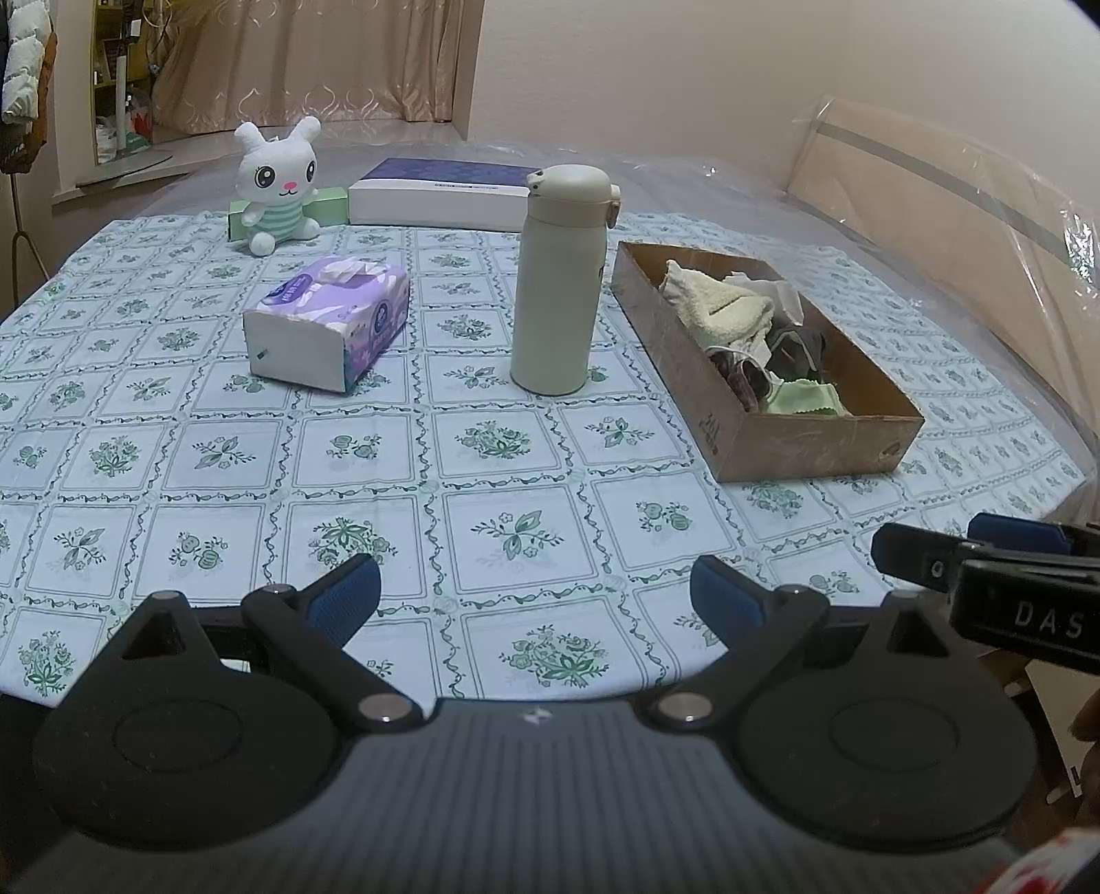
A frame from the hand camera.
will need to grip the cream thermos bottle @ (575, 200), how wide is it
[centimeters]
6.4 centimeters
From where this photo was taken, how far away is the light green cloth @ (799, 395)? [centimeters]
37.6 centimeters
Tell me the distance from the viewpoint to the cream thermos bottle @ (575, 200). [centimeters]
33.6 centimeters
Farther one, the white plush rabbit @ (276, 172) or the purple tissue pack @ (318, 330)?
the white plush rabbit
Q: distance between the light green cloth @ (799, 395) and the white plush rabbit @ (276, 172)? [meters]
0.649 meters
